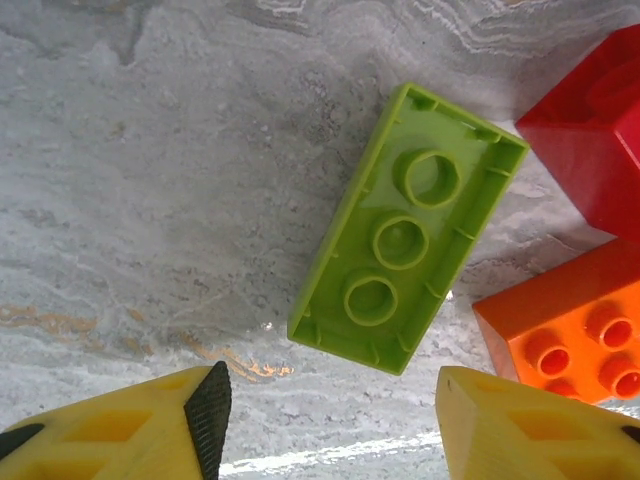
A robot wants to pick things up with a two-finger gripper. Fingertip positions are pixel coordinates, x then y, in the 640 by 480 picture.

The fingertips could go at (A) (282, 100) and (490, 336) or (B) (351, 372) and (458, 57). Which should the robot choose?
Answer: B

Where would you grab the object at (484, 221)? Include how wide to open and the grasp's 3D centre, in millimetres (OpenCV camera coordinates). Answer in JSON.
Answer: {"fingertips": [[291, 190], [479, 271]], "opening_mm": 54, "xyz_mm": [17, -2, 99]}

